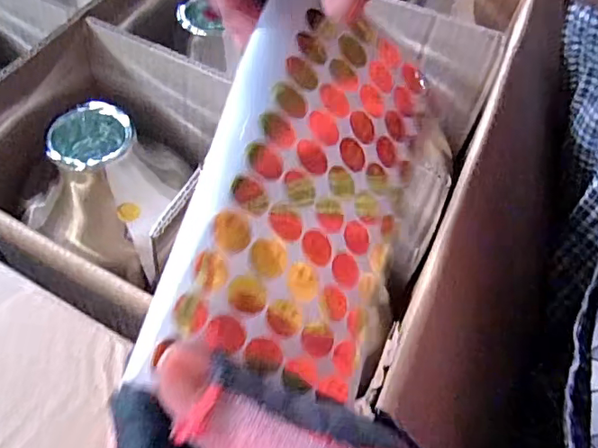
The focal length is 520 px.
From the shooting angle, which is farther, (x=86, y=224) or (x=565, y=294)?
(x=565, y=294)

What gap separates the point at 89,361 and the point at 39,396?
2.3 cm

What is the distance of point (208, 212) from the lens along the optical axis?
0.15 m

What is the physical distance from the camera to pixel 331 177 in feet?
0.59

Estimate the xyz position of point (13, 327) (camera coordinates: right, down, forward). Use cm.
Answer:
(-12.8, 4.6, 23.0)

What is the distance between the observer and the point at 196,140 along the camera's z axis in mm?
381

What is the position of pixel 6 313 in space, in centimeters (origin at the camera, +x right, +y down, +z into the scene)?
(-13.4, 4.0, 23.3)

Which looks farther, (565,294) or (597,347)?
(565,294)

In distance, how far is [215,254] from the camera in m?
0.15

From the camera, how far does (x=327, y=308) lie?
177 mm

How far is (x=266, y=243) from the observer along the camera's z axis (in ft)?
0.53

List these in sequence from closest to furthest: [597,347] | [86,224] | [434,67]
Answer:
1. [597,347]
2. [86,224]
3. [434,67]

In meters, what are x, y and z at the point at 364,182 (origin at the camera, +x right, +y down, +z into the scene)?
(0.024, -0.016, 0.191)

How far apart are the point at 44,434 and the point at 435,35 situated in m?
0.36

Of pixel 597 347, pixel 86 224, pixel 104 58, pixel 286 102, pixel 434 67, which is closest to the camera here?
pixel 286 102

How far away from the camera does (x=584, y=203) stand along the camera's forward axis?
1.260 feet

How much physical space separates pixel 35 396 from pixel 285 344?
12.1 centimetres

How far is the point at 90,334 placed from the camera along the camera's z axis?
23.3cm

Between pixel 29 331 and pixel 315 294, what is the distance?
0.14 metres

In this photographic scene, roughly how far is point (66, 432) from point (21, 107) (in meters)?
0.22

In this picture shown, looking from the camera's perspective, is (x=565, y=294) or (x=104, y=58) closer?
(x=104, y=58)

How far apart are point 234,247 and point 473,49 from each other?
316mm

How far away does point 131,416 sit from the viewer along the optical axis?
13.4cm
